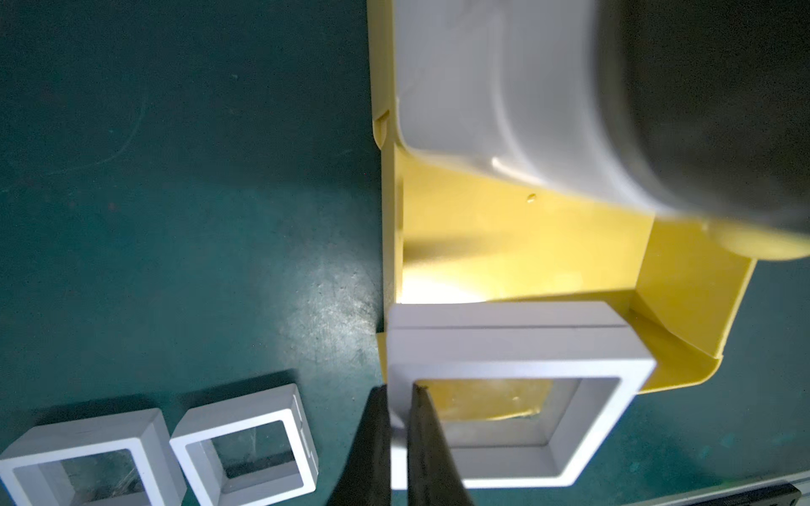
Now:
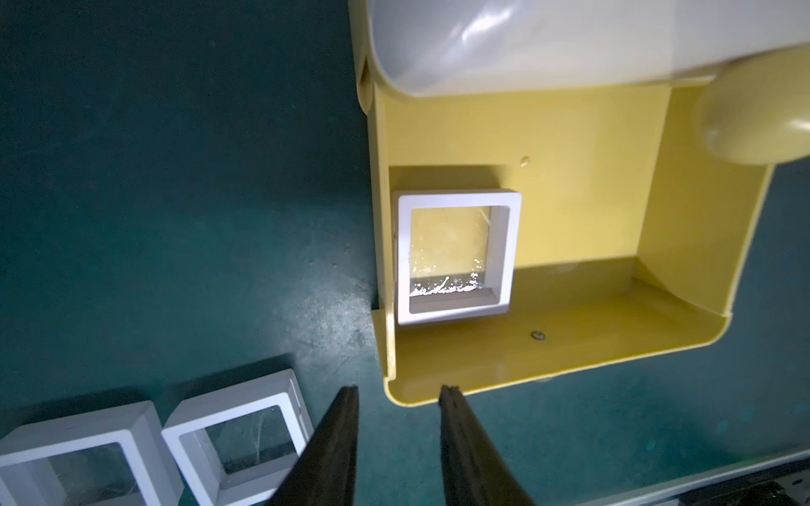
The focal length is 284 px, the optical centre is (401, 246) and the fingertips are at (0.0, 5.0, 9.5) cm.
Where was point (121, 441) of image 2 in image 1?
[131, 448]
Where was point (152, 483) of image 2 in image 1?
[157, 485]
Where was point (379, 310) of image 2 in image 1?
[383, 332]
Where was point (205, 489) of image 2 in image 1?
[207, 492]
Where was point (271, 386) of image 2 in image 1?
[275, 400]
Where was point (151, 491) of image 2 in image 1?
[156, 493]
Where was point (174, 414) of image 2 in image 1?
[181, 423]
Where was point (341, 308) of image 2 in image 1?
[345, 329]
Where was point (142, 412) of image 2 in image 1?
[151, 419]
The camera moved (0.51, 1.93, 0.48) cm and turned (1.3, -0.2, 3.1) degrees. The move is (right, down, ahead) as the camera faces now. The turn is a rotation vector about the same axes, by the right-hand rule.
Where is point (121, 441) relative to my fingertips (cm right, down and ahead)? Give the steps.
In image 1: (131, 448)
Lens distortion: small
Corrected for the turn = (131, 448) rotated by (-1.3, 0.2, -3.1) degrees = (140, 472)
Disparity in y = 472 - 441 = 31 px
Pixels from centre = 472 - 246 = 226 px
Depth = (focal length * move down - pixels from centre * move ahead) / disparity = (284 * 1.93 - 226 * 0.48) / 31 = (548.12 - 108.48) / 31 = 439.64 / 31 = 14.2 cm
Right of the camera ≈ -14.1 cm
Down from the camera ≈ 9.2 cm
Offset = (right, down, depth) - fingertips = (-14.1, 9.2, 14.2) - (0.0, 5.0, 9.5) = (-14.1, 4.2, 4.7) cm
Between the fingers? no
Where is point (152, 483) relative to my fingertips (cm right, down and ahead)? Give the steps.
In image 1: (157, 485)
Lens distortion: small
Corrected for the turn = (157, 485) rotated by (-1.3, 0.2, -3.1) degrees = (167, 509)
Disparity in y = 509 - 483 = 26 px
Pixels from centre = 509 - 246 = 263 px
Depth = (focal length * move down - pixels from centre * move ahead) / disparity = (284 * 1.93 - 263 * 0.48) / 26 = (548.12 - 126.24) / 26 = 421.88 / 26 = 16.2 cm
Right of the camera ≈ -14.3 cm
Down from the camera ≈ 12.7 cm
Offset = (right, down, depth) - fingertips = (-14.3, 12.7, 16.2) - (0.0, 5.0, 9.5) = (-14.3, 7.7, 6.7) cm
Between the fingers? no
